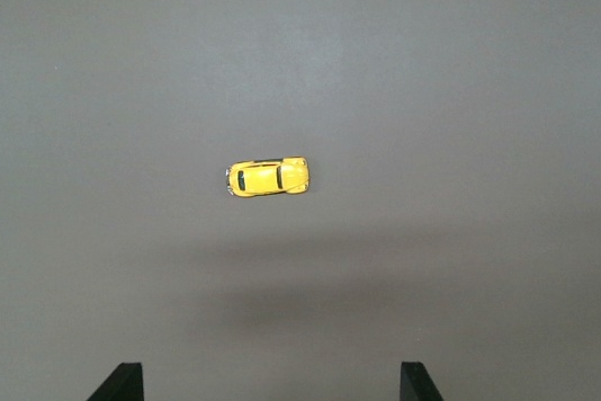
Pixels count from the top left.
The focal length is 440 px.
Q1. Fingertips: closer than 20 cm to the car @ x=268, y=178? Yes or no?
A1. no

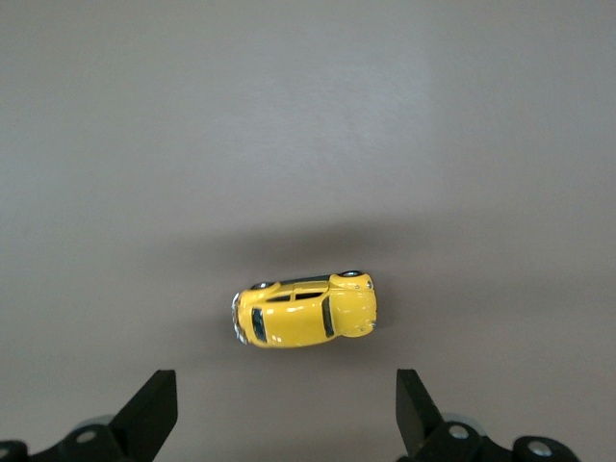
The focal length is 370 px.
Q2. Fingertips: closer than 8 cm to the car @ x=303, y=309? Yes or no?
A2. no

